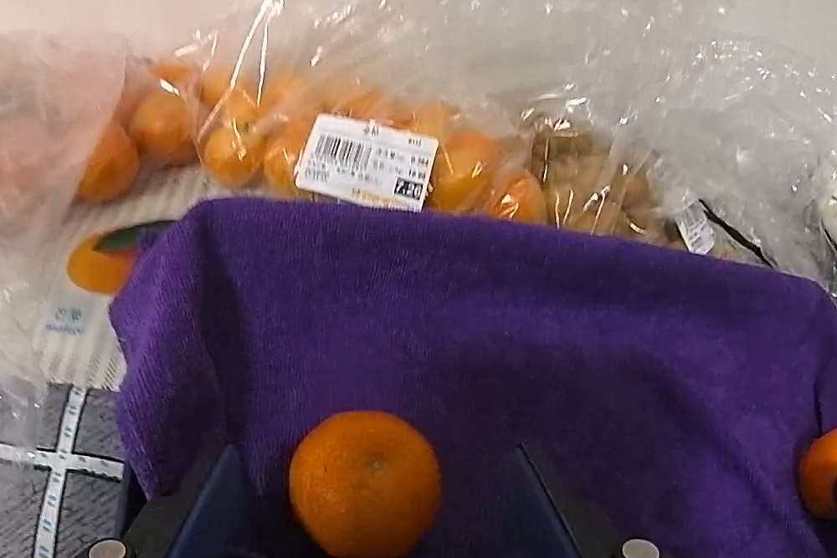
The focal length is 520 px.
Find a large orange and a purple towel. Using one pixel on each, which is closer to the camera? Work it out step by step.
Large orange: pixel (365, 479), depth: about 11.8 cm
Purple towel: pixel (672, 381), depth: about 19.0 cm
Depths: 11.8 < 19.0
Answer: large orange
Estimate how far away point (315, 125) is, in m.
0.220
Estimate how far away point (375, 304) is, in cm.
17.9
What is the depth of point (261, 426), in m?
0.151
